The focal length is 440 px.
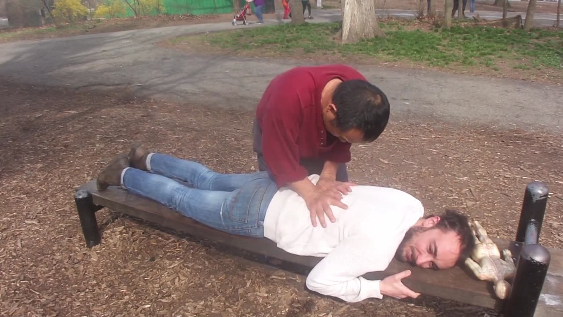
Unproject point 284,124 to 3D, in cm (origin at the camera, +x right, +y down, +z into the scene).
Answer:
(1, -17, 223)

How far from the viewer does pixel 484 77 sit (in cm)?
808

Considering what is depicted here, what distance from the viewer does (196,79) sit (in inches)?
317

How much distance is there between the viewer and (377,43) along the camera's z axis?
10758mm

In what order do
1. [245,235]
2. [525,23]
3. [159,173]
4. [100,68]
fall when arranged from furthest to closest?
[525,23] > [100,68] > [159,173] > [245,235]

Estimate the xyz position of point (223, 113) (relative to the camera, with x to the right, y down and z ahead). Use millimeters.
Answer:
(-790, -611, 6008)

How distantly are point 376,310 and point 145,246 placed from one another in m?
1.60

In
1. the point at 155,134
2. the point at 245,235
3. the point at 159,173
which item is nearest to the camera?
the point at 245,235

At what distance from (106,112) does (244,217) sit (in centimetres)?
414

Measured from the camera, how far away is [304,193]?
233 cm

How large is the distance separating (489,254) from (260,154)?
1.46 meters

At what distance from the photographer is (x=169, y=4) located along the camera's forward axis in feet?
72.0

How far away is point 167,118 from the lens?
5.71 metres

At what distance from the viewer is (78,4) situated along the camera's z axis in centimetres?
1950

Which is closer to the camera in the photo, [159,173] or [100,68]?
[159,173]

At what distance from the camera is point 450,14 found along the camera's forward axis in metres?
13.2

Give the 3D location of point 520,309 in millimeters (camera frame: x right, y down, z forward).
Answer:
(1003, 633, 1862)

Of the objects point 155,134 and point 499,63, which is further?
point 499,63

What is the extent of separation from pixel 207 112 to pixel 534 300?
15.9 feet

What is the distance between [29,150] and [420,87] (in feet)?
18.7

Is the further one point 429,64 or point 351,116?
point 429,64

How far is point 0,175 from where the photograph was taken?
405cm

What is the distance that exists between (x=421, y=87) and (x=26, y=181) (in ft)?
19.1
